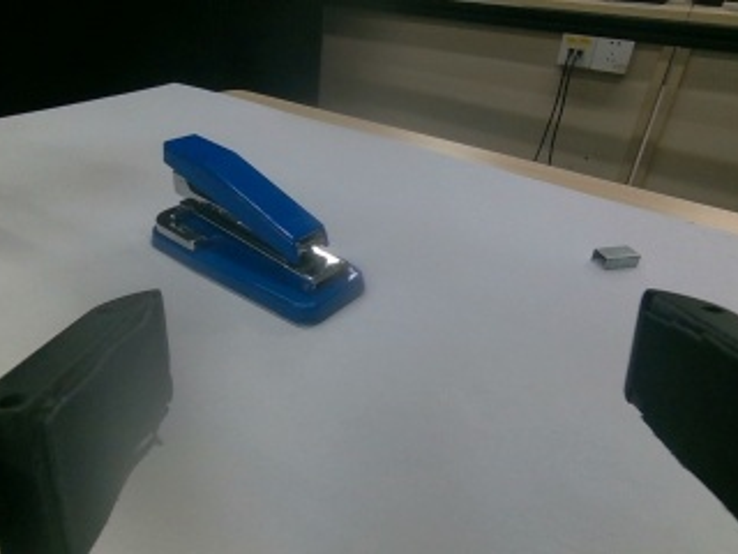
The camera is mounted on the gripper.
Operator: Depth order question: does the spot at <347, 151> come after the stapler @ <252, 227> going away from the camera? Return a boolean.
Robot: true
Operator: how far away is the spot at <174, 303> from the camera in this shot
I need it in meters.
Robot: The spot at <174, 303> sits about 0.25 meters away.
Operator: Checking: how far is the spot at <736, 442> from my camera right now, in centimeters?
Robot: The spot at <736, 442> sits about 7 centimeters away.
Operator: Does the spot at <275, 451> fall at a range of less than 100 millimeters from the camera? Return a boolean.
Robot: false
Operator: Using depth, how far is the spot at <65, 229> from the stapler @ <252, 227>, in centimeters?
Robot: Roughly 14 centimeters in a straight line.
